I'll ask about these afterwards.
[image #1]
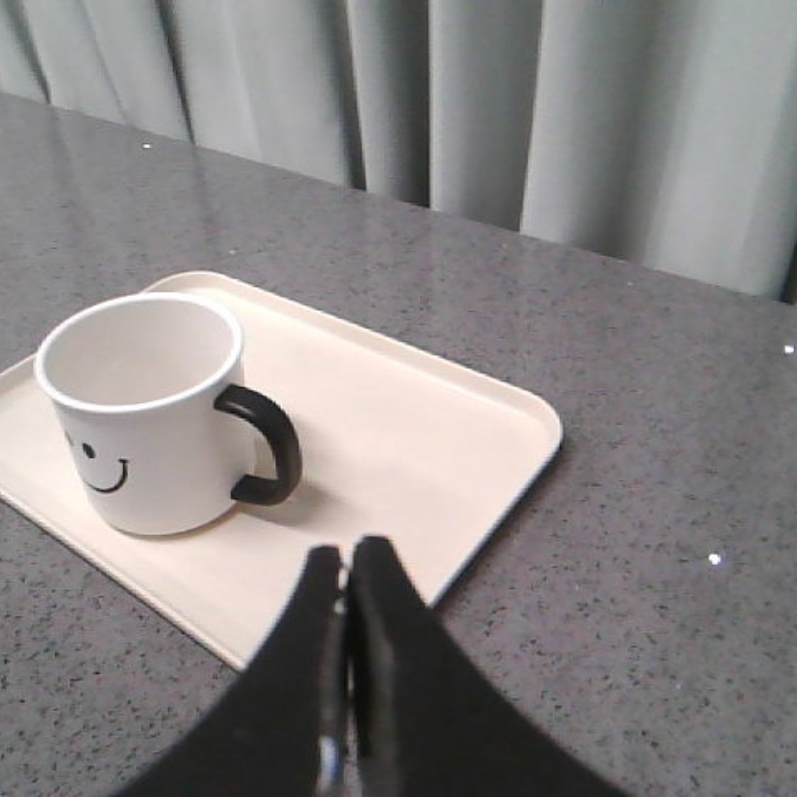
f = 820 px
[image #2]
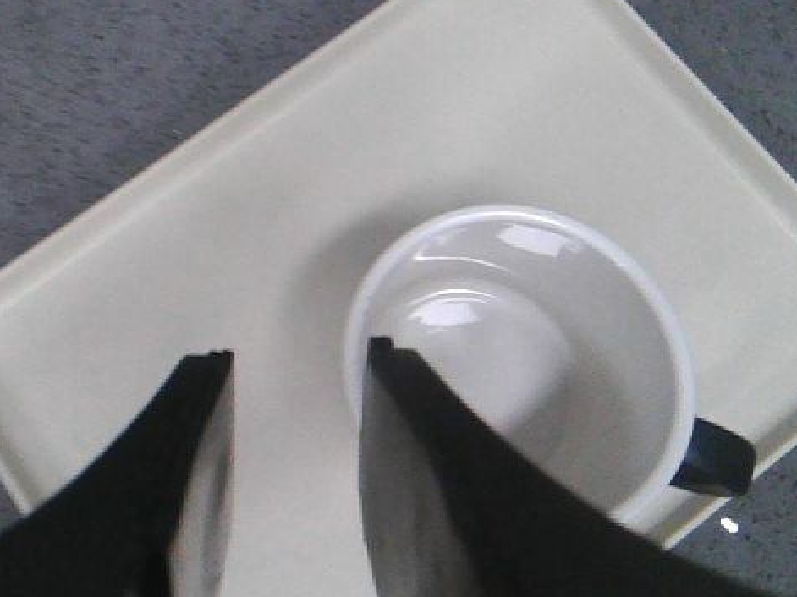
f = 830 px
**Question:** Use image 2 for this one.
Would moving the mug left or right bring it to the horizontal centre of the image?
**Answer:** left

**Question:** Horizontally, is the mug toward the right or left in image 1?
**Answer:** left

